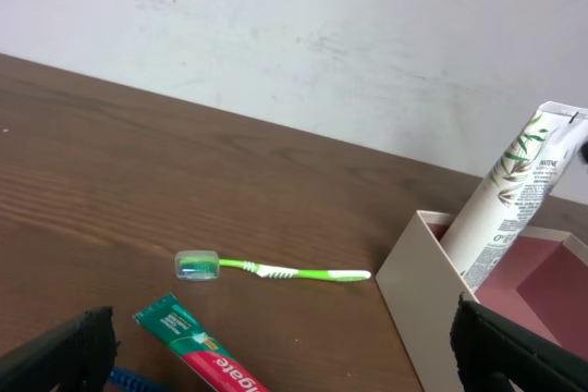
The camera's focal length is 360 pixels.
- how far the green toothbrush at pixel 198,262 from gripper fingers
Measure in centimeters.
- 22.3 centimeters
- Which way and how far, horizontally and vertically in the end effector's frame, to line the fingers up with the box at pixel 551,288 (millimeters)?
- right 288 millimeters and down 175 millimeters
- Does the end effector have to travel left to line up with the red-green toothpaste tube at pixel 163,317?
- yes
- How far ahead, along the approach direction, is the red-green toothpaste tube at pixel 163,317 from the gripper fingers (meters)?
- 0.122 meters
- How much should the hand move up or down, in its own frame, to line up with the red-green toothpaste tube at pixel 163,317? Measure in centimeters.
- down 12.0 centimeters
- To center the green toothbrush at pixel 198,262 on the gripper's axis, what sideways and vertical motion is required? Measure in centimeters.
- left 6.8 centimeters and down 11.4 centimeters
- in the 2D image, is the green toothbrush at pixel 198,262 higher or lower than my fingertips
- higher
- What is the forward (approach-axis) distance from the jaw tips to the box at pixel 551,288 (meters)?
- 0.218 meters
